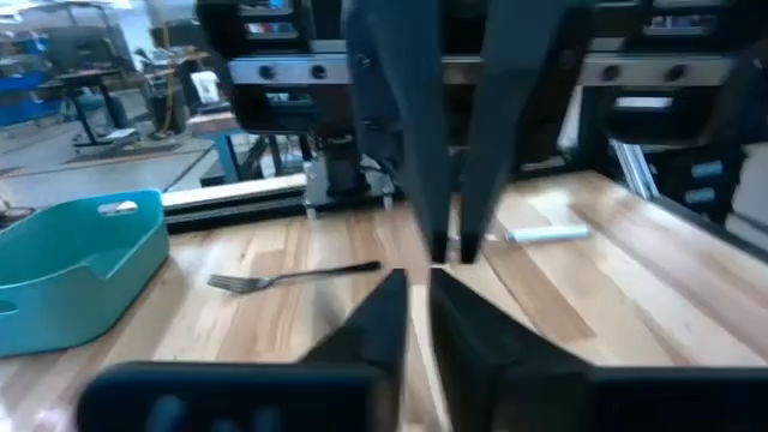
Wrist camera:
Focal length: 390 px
Distance from the jaw tips to the fork seen at (241, 286) along the approach axis?
[a] 509mm
[b] 262mm
[c] 135mm
[d] 987mm
Answer: b
Distance from the jaw tips to the thin silver strip seen at (609, 70) along the approach axis?
[a] 72mm
[b] 45mm
[c] 28mm
Answer: b
How far sideways must you move the gripper to be aligned with the fork seen at (241, 286)?
[a] right: 163mm
[b] left: 163mm
Answer: b
In the gripper's frame, what's the up/down move from the current aim to the thin silver strip seen at (609, 70)?
[a] up: 58mm
[b] down: 58mm
Answer: a
Do we move right or left to line up with the thin silver strip seen at (609, 70)?
[a] right
[b] left
Answer: a
